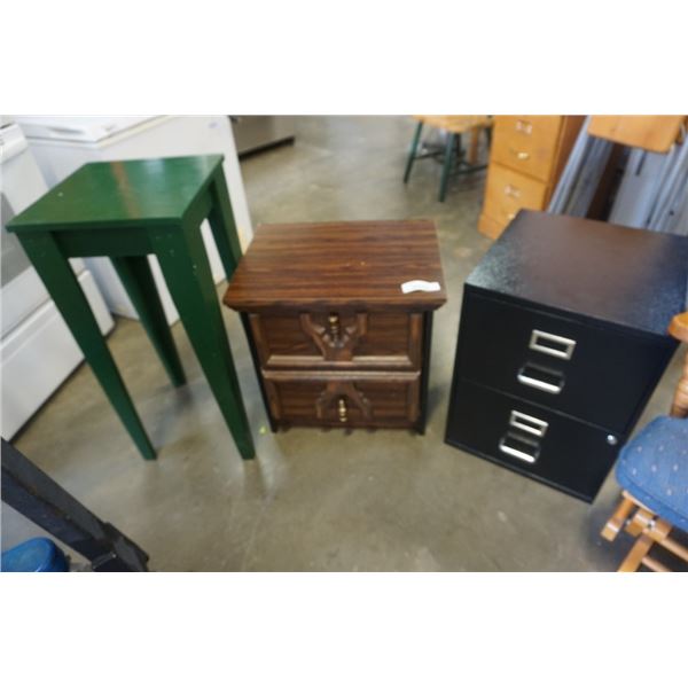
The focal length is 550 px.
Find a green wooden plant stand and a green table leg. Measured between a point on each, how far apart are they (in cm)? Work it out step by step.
Green wooden plant stand: at (129, 237), depth ≈ 112.2 cm
Green table leg: at (202, 321), depth ≈ 119.9 cm
Difference across the image ≈ 21.4 cm
Depth difference = 119.9 - 112.2 = 7.7 cm
Total distance = sqrt(difference across the image^2 + depth difference^2) = sqrt(21.4^2 + 7.7^2) = 22.7 cm
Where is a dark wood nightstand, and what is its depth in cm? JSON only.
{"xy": [341, 321], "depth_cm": 126.4}
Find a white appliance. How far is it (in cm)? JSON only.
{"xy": [134, 145], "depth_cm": 172.5}
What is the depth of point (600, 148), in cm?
203.6
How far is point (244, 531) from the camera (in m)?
1.375
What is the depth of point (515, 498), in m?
1.410
